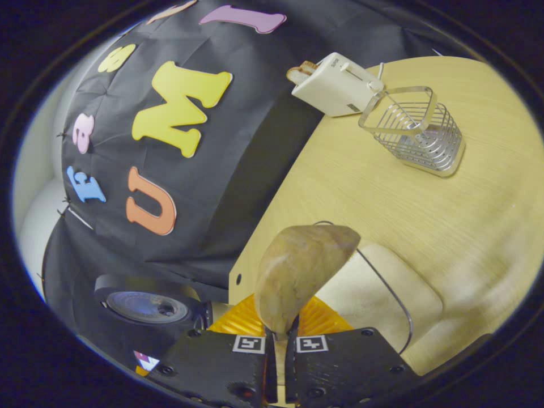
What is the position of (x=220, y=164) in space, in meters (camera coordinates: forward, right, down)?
(0.610, -0.173, -0.158)

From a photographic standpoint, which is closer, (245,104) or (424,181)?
(424,181)

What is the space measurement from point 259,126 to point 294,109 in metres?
0.14

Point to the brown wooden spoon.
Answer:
[299,272]

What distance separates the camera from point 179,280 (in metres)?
0.88

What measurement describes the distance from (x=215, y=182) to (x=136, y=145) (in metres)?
0.37

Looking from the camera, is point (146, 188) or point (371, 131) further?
point (146, 188)

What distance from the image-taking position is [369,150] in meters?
0.34

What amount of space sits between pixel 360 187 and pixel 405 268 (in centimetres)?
20.0

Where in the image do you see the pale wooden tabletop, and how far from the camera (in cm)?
[426,226], 18.1 cm

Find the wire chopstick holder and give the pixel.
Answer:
(415, 136)

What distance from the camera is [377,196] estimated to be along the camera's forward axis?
28.3cm

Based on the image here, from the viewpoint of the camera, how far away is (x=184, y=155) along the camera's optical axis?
57.6 centimetres

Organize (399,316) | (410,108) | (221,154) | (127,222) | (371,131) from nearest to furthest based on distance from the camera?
(399,316) < (371,131) < (410,108) < (221,154) < (127,222)

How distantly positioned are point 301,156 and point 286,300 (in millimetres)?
599

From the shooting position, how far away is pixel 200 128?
0.53 meters

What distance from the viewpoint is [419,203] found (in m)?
0.20

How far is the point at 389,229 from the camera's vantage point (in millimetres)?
236

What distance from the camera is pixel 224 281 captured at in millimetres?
968

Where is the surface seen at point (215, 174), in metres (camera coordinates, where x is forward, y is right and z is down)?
(0.627, -0.198, -0.122)
